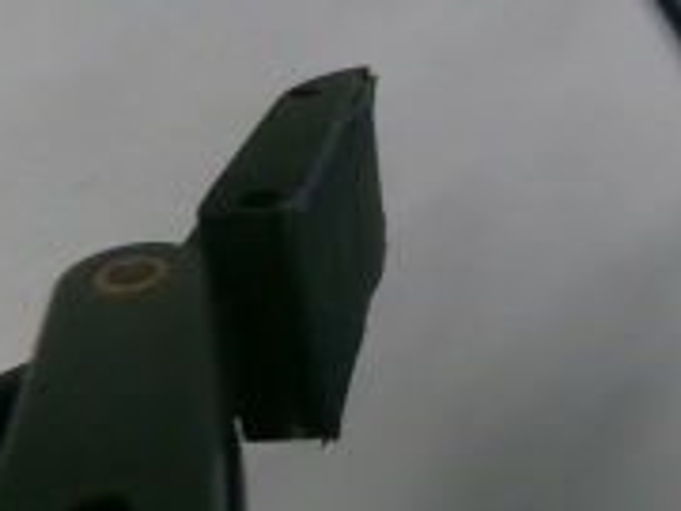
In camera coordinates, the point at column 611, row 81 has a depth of 0.158 m.
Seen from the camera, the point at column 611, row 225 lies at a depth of 0.159 m.
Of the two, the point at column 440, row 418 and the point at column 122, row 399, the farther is the point at column 440, row 418.
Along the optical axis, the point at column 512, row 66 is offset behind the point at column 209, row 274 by 0.076 m.
